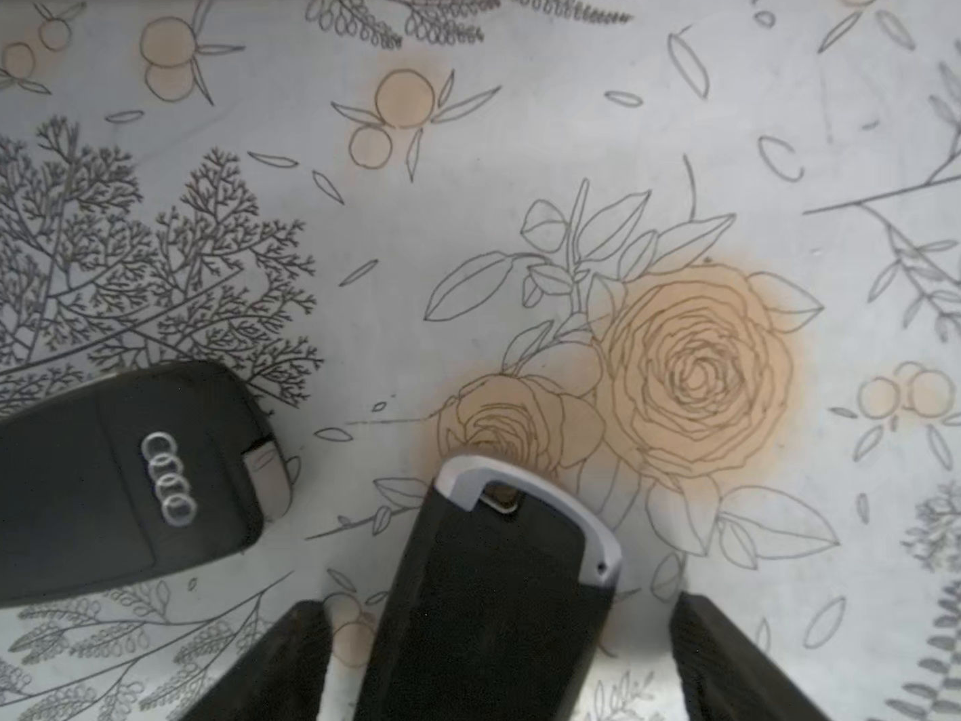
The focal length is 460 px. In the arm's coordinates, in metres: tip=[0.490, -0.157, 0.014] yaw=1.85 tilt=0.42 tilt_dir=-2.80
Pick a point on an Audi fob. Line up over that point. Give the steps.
Audi fob: at (509, 565)
Going straight down, the gripper lands at: (493, 616)
Offset right in the picture ≈ 0.003 m
Offset up in the picture ≈ 0.015 m
Picture right, in the arm's axes = (cos(yaw), sin(yaw)) = (cos(1.85), sin(1.85)) = (-0.276, 0.961)
Picture up, in the arm's axes = (-sin(yaw), cos(yaw)) = (-0.961, -0.276)
Move = offset right × picture right + offset up × picture up = 0.003 × (-0.276, 0.961) + 0.015 × (-0.961, -0.276) = (-0.015, -0.001) m
New position = tip + move = (0.490, -0.157) + (-0.015, -0.001) = (0.475, -0.158) m
Length of the move = √((-0.015)² + (-0.001)²) = 0.015 m
Lined up before moving (within 0.02 m)? 0.015 < 0.02, so yes
